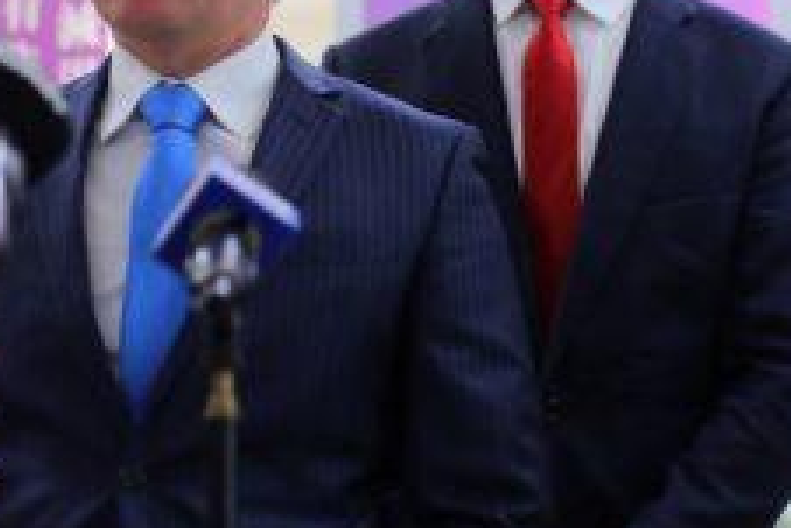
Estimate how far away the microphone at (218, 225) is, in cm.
129.9
